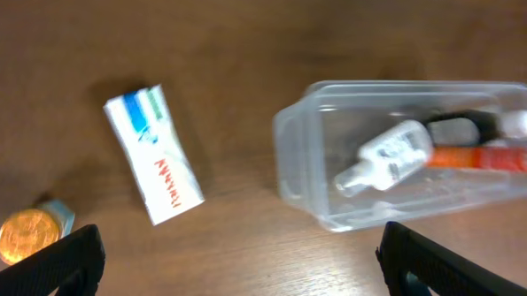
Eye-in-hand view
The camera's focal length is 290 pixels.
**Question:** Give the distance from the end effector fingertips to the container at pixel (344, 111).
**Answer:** 313 mm

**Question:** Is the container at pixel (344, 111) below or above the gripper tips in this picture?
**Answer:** Above

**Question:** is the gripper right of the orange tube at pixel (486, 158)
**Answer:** Nope

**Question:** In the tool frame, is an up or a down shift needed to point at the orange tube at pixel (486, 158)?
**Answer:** Down

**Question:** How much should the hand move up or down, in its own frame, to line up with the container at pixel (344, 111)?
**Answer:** Down: 61 mm

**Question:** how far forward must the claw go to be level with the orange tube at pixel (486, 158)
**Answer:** 216 mm

